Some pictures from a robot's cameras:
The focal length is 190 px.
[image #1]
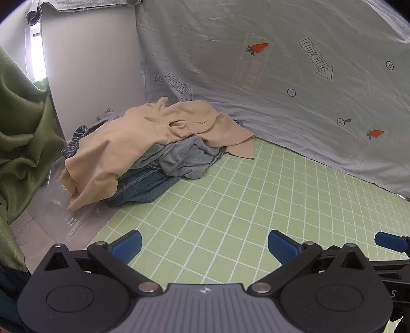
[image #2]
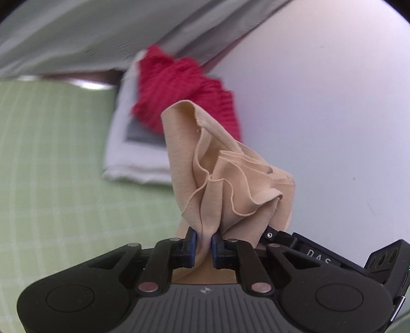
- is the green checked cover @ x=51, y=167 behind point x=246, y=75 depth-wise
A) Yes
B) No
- B
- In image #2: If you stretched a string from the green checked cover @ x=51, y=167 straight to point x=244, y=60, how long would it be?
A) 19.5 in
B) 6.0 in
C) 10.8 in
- A
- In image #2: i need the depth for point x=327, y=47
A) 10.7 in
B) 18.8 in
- A
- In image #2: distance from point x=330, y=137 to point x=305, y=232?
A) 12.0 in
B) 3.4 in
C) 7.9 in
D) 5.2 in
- C
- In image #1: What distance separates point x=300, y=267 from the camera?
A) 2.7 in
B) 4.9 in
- A
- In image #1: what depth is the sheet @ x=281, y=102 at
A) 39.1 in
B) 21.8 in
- B
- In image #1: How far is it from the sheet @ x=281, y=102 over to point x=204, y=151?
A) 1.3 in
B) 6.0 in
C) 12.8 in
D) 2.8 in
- C
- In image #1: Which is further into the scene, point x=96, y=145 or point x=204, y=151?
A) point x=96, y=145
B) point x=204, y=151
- B
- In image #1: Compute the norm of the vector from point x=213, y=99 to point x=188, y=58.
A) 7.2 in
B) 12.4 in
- A
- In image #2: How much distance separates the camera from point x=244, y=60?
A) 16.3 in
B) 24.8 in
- A
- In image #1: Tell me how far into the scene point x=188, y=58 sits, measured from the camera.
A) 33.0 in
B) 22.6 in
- B
